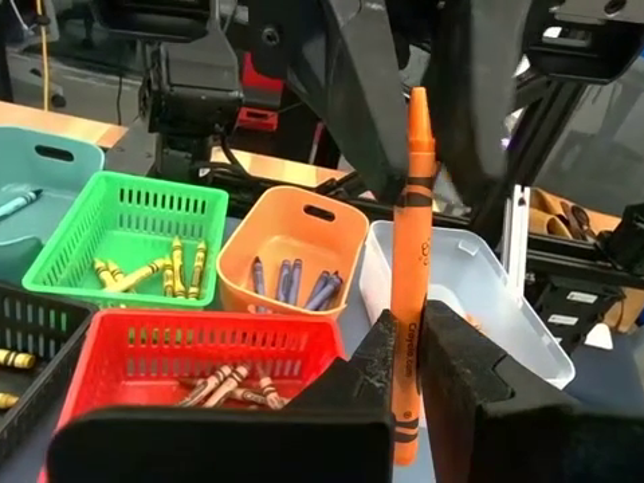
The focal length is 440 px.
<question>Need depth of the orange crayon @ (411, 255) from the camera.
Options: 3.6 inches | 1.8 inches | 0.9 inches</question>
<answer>3.6 inches</answer>
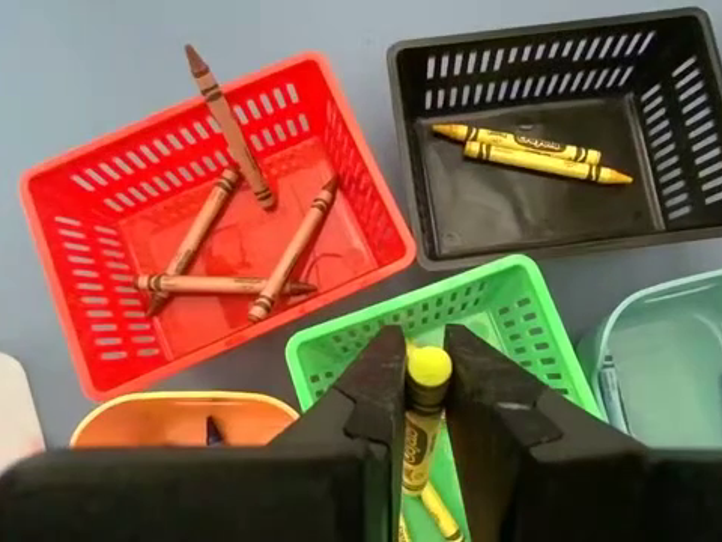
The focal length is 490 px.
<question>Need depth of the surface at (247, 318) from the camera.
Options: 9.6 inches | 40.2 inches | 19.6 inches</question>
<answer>9.6 inches</answer>
